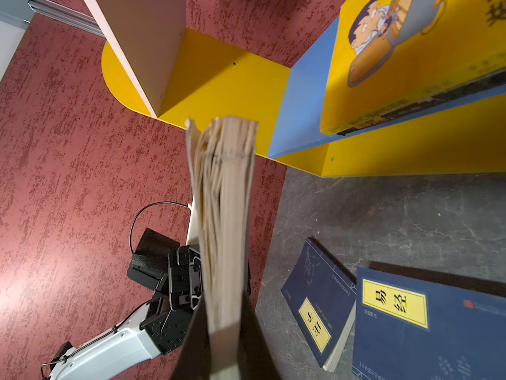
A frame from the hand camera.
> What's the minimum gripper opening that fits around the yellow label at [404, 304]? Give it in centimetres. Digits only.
3.2
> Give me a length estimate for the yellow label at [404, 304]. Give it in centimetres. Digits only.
8.4
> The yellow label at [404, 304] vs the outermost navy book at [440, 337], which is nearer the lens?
outermost navy book
